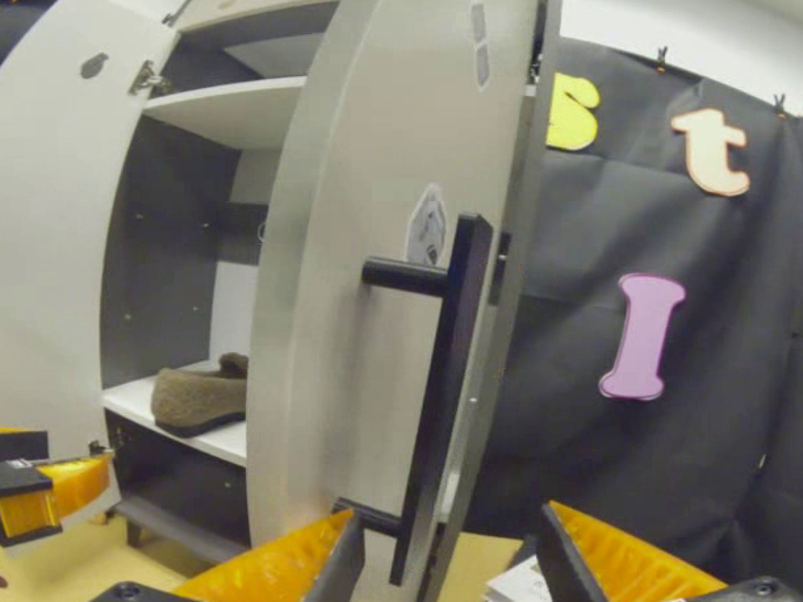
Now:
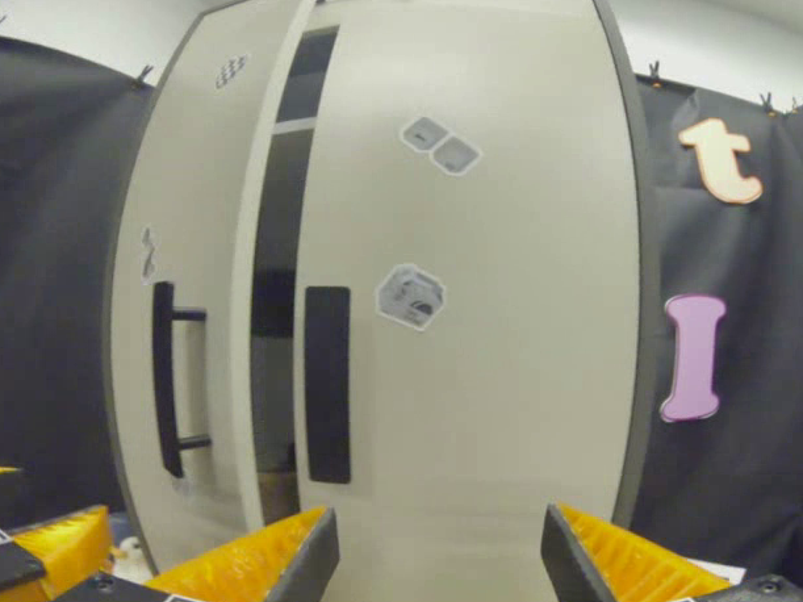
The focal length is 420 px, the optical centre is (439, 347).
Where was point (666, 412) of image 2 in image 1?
[605, 386]
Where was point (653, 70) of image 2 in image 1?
[661, 54]
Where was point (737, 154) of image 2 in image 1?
[731, 147]
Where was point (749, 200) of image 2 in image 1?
[733, 193]
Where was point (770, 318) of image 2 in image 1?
[733, 314]
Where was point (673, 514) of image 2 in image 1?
[603, 491]
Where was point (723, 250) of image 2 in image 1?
[695, 237]
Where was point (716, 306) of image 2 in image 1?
[676, 291]
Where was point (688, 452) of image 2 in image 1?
[622, 431]
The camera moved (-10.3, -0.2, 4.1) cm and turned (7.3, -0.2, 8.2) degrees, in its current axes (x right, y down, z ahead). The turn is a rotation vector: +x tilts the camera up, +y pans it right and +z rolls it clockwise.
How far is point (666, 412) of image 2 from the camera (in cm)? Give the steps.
Same point in image 1: (605, 386)
Lens distortion: too large to triangulate
Estimated depth ≈ 78.6 cm
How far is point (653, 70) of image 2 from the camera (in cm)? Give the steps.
Same point in image 1: (661, 54)
Lens distortion: too large to triangulate
Estimated depth ≈ 69.5 cm
